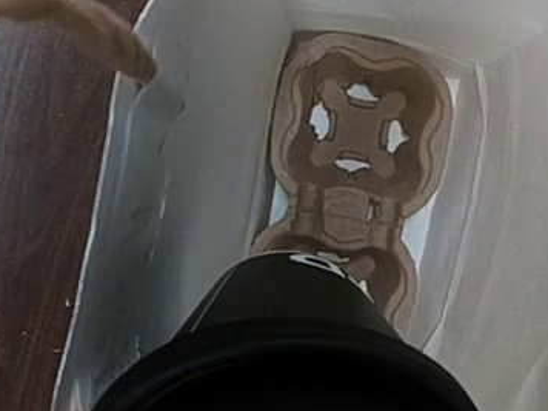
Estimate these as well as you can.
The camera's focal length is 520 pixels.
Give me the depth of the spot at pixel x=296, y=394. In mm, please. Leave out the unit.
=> 80
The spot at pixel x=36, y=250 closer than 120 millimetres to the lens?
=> no
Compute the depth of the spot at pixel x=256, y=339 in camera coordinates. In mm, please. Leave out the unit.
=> 84
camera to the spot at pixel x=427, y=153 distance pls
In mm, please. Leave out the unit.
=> 312
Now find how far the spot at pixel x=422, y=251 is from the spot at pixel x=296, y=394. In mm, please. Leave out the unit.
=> 252
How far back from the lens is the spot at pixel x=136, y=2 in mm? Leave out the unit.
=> 292
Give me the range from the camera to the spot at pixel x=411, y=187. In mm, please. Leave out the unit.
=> 315
